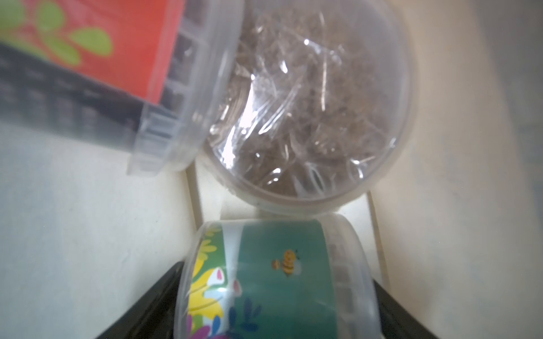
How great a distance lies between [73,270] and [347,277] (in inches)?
4.65

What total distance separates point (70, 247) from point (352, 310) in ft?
0.391

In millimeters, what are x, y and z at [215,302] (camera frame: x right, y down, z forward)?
(-17, 43, 64)

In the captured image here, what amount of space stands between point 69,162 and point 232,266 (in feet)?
0.276

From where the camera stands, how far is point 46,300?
0.265 ft

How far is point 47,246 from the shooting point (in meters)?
0.081

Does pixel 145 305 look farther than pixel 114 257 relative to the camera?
No

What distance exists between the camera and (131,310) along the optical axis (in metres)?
0.065

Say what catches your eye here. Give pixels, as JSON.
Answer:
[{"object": "teal-labelled seed jar", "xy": [279, 272]}]

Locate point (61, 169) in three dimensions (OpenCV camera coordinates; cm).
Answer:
(-8.9, 0.2, 8.2)

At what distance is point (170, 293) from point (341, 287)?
0.221ft

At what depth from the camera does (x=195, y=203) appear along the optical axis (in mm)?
116

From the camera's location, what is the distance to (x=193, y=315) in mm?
63

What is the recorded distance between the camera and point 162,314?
0.239 feet

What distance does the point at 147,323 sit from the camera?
6.4cm

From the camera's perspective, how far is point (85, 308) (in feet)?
0.287
